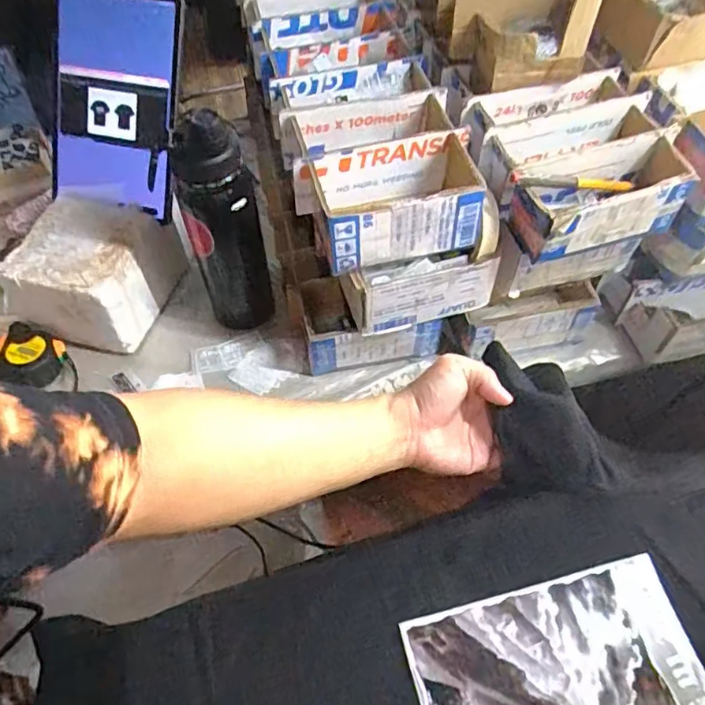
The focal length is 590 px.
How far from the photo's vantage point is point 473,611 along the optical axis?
428 millimetres

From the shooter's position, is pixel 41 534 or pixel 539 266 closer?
pixel 41 534

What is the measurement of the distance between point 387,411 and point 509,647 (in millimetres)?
190

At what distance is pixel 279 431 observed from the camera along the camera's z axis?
1.361 ft

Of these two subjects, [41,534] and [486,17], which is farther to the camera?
[486,17]

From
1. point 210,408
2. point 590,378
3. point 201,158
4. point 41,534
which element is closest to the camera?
point 41,534

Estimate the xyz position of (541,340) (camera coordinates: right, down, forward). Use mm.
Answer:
(226, -15, 706)

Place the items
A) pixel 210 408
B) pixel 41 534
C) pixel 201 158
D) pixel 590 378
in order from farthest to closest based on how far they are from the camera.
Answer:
pixel 590 378, pixel 201 158, pixel 210 408, pixel 41 534

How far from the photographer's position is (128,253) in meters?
0.678

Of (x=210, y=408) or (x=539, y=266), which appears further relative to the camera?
(x=539, y=266)

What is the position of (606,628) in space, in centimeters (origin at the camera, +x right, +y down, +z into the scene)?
(18.2, 19.8, 42.3)

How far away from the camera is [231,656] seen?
42.4cm

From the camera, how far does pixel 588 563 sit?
0.446 m

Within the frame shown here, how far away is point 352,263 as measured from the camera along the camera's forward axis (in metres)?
0.579

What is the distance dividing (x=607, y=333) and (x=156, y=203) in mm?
575

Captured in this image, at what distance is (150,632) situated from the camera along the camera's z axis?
17.04 inches

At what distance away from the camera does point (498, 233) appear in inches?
24.54

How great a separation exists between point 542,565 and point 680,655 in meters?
0.105

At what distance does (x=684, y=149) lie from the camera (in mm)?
591

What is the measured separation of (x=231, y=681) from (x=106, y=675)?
89mm

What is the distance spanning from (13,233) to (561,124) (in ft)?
2.388

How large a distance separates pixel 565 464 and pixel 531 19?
0.473m

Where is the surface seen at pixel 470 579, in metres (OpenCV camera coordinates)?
(0.088, 0.169, 0.440)
